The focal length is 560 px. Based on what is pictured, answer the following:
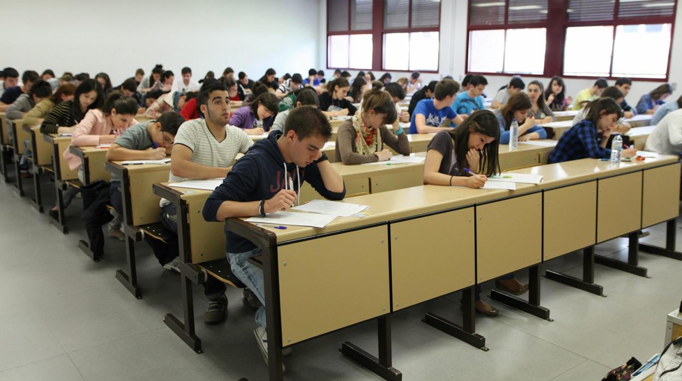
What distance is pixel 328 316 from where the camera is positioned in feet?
7.16

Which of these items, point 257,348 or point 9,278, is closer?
point 257,348

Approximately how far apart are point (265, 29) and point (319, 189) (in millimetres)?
14104

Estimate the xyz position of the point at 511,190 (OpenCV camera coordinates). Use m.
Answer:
(0.86, 0.00, 2.81)

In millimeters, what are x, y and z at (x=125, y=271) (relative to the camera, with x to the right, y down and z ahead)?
(-1419, 534, 3662)

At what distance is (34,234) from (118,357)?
94.2 inches

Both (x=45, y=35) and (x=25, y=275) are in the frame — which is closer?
(x=25, y=275)

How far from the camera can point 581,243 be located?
10.7 ft

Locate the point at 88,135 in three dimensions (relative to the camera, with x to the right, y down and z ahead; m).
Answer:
(-1.90, -0.42, 4.18)

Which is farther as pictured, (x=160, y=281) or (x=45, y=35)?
(x=45, y=35)

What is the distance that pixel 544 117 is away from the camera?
6.20 metres

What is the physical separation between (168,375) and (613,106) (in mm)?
3267

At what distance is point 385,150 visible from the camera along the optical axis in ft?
12.4

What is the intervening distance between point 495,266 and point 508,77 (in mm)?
10298

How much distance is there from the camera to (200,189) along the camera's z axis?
2.76m

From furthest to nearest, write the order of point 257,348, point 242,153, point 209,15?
point 209,15, point 242,153, point 257,348

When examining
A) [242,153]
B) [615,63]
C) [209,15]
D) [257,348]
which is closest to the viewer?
[257,348]

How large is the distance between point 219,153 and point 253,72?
1315cm

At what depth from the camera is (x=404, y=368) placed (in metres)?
2.48

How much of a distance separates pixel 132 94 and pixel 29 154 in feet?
7.49

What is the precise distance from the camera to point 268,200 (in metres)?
2.18

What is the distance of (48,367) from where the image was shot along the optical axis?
8.08 feet

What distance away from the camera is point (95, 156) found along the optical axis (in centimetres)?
389
